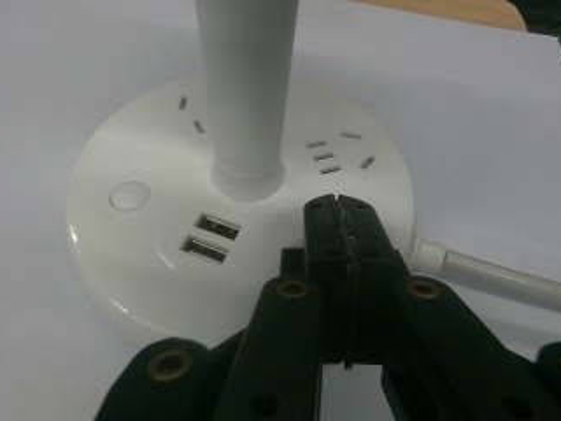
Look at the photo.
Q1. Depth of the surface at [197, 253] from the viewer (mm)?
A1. 112 mm or so.

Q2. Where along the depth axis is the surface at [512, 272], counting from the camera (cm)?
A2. About 12.5 cm from the camera.

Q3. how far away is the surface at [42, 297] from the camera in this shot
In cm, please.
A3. About 13.3 cm from the camera.

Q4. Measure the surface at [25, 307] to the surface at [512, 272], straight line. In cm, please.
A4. Close to 16.5 cm.

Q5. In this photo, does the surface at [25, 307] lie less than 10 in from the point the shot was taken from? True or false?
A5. True

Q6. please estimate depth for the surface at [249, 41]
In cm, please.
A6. Close to 8.3 cm.

